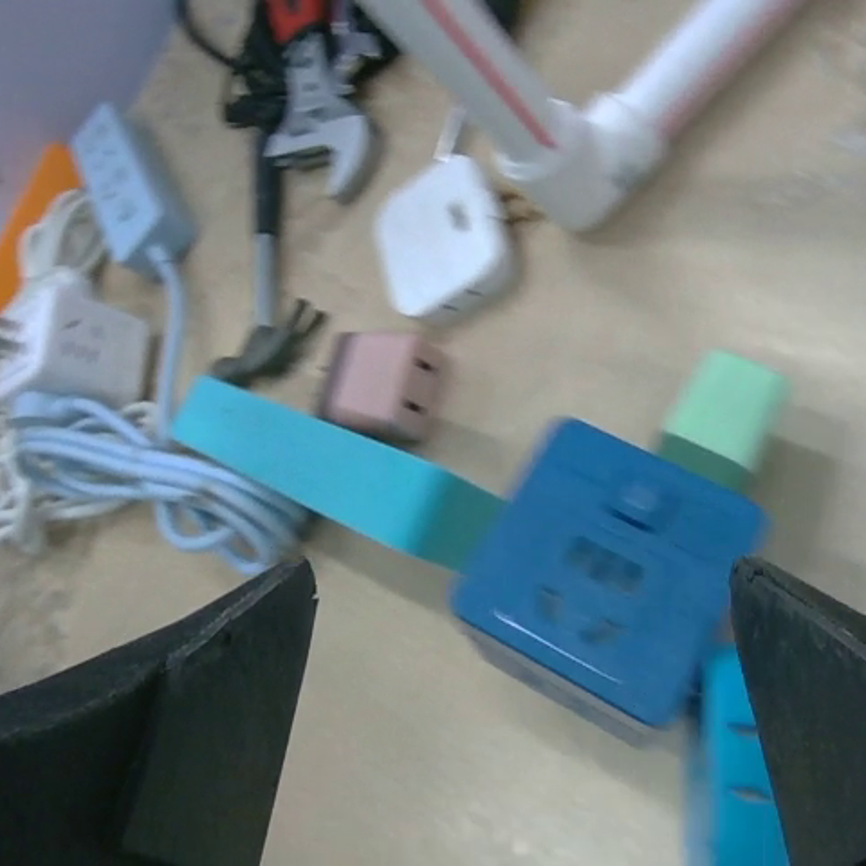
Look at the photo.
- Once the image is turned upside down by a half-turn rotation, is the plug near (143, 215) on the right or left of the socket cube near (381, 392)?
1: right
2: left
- 1: right
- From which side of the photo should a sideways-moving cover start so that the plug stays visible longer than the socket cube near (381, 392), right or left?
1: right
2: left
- 1: right
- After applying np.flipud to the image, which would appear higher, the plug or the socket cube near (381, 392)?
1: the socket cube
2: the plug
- 1: the socket cube
